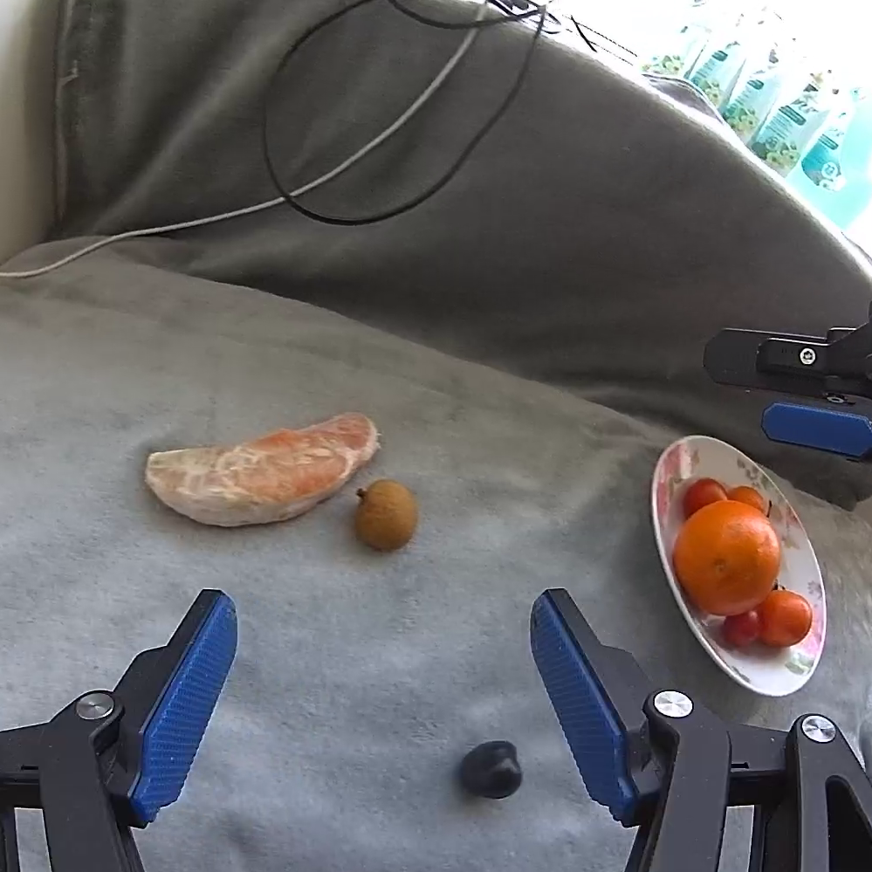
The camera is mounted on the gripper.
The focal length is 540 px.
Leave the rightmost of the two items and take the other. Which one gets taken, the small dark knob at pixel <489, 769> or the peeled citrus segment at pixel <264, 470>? the peeled citrus segment
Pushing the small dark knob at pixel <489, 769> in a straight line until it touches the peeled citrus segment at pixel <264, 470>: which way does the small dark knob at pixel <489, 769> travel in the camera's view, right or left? left
